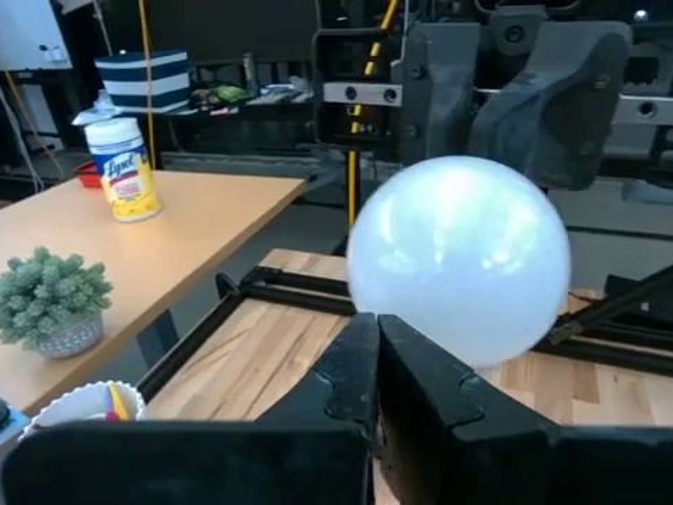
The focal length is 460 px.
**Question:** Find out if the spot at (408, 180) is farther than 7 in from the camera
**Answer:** Nope.

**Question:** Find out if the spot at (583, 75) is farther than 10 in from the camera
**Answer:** Nope.

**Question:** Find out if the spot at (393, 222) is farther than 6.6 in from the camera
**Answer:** Nope.

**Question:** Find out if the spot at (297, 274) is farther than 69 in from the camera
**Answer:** Nope.

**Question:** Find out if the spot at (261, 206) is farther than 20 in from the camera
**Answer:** Yep.

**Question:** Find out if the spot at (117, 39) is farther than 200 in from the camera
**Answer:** Nope.

